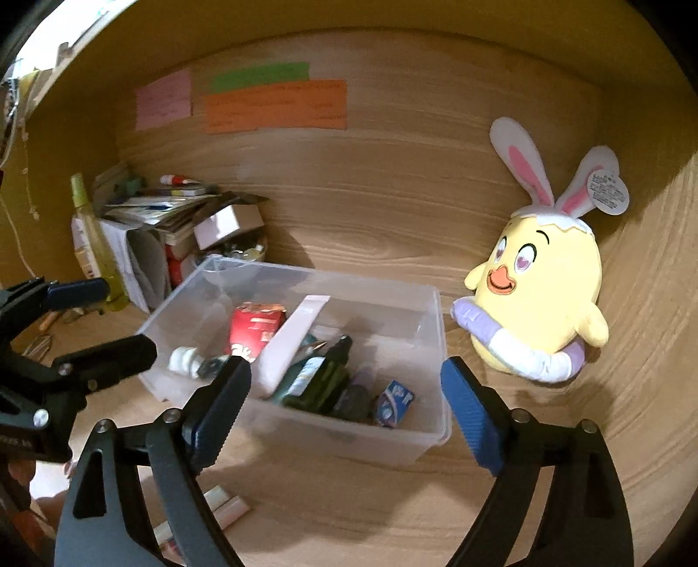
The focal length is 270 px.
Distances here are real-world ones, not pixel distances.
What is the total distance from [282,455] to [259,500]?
0.05 metres

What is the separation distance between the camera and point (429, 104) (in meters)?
0.24

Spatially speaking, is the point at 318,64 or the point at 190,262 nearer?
the point at 318,64

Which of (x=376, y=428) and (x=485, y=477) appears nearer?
(x=376, y=428)

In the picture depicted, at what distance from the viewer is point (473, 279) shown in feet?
1.07

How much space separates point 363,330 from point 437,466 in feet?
0.56

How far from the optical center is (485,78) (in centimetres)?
19.9

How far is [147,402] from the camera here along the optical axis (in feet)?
0.68

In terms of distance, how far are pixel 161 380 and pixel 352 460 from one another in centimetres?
17.1

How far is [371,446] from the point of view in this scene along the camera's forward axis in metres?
0.16

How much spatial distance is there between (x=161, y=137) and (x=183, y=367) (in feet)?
1.25

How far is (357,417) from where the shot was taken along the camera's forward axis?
0.614 feet

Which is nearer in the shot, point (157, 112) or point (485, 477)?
point (485, 477)

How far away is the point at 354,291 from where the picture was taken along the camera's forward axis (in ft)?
0.92

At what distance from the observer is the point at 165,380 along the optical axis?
0.17 meters

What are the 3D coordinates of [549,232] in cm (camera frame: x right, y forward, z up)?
(18.5, 18.8, 5.2)

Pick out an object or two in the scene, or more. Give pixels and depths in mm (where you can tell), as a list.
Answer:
- red packet (255, 325): 270 mm
- dark green bottle (314, 379): 205 mm
- white tube (296, 331): 244 mm
- small blue box (395, 403): 218 mm
- clear plastic bin (349, 441)

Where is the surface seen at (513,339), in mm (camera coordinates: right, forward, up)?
(144, 193, -42)
